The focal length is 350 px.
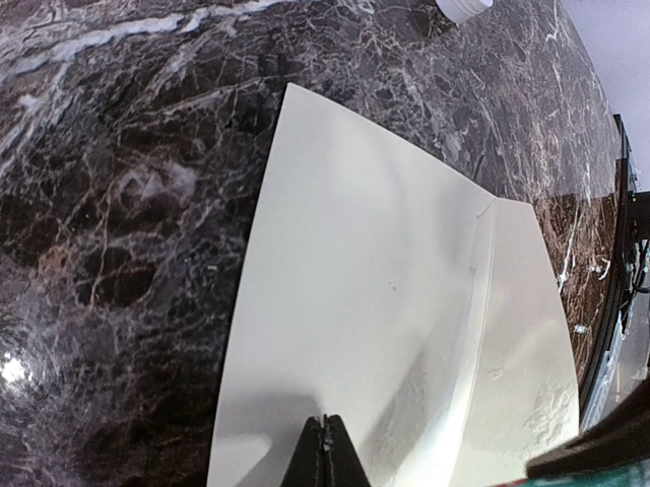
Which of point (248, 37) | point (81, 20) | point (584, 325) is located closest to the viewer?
point (81, 20)

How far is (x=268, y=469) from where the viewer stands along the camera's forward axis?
0.287 ft

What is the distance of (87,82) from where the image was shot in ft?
0.226

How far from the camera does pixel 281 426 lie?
3.56 inches

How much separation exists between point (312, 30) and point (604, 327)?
36.5cm

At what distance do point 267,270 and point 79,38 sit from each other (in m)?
0.084

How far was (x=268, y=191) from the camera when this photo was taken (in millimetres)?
93

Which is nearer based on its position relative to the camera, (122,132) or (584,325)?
(122,132)

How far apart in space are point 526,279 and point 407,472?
0.362 feet

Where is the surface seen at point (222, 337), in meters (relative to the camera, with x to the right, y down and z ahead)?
(-0.024, 0.024, 0.085)

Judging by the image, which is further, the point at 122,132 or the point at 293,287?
the point at 293,287

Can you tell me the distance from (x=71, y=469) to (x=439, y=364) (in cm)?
12.6

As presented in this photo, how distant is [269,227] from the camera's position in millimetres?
92

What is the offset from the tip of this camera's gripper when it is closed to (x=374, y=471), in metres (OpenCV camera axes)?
(0.018, 0.027, 0.013)

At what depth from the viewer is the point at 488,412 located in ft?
0.446

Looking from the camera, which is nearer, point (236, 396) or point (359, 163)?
point (236, 396)

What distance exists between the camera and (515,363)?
147 mm

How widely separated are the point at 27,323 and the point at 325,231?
0.083 m

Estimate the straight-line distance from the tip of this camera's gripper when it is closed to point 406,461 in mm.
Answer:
48

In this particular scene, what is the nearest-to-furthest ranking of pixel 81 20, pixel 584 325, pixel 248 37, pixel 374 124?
pixel 81 20 → pixel 248 37 → pixel 374 124 → pixel 584 325

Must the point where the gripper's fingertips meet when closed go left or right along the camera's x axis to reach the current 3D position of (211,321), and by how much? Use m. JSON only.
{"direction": "left", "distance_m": 0.029}

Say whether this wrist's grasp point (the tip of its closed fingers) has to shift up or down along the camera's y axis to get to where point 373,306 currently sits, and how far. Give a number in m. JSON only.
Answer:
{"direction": "up", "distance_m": 0.035}

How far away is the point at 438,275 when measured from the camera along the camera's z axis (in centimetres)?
12.3

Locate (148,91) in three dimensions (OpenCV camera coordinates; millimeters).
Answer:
(-43, -40, 77)

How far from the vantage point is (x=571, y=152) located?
0.220 meters

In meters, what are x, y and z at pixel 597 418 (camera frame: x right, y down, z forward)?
(0.306, 0.189, 0.259)

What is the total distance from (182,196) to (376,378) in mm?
81
